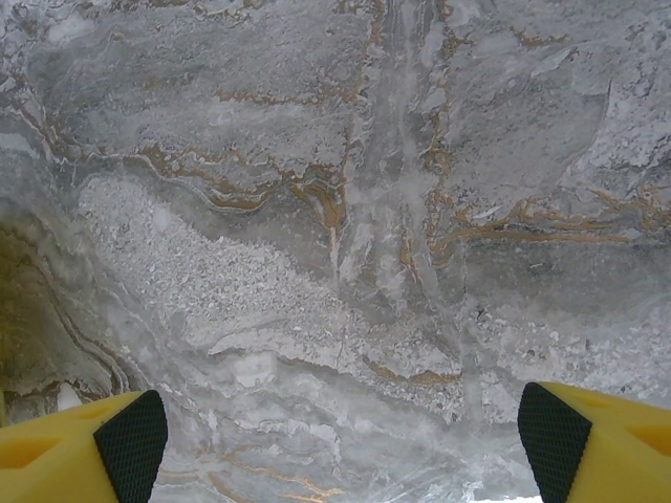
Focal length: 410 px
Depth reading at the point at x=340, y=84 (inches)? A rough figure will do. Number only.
7
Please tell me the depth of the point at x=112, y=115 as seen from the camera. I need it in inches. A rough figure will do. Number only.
9
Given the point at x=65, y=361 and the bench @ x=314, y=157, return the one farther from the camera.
point at x=65, y=361
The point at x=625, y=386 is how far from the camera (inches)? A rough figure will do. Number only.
5
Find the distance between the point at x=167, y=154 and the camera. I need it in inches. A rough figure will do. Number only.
8
